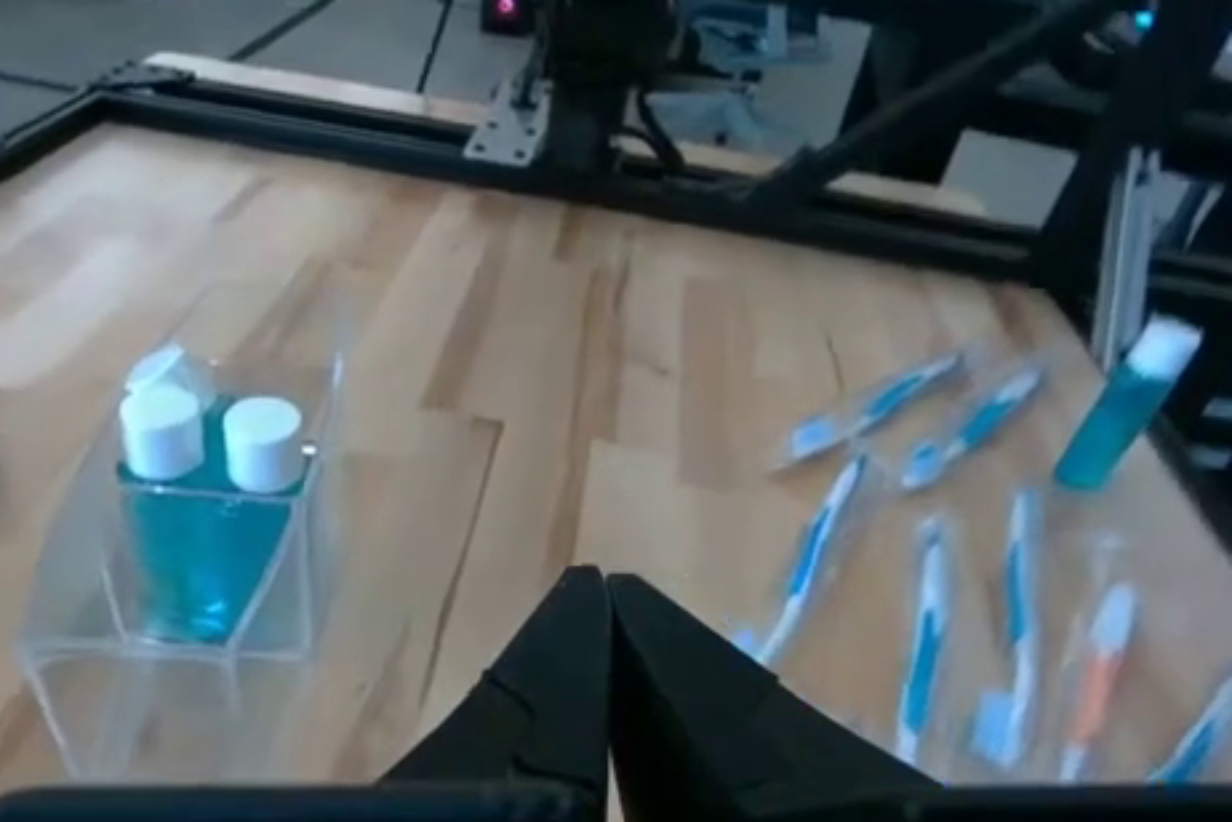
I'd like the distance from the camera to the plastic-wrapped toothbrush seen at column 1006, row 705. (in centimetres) 31.9
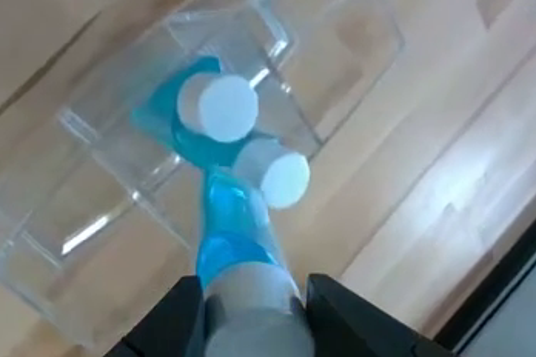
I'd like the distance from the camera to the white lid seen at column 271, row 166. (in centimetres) 18.3
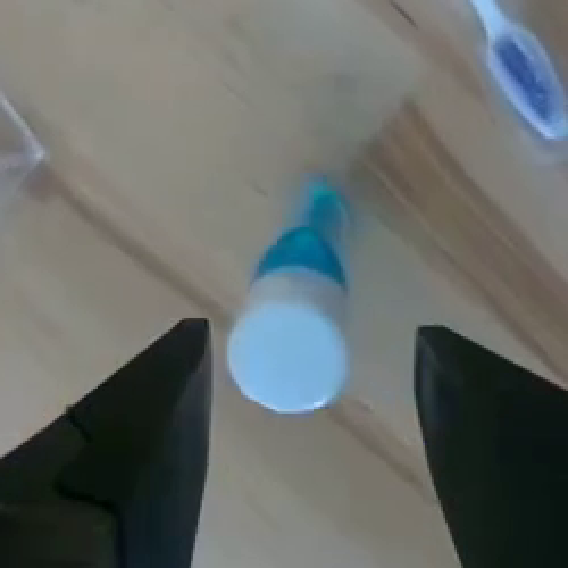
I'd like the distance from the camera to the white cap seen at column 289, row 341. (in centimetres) 12.9
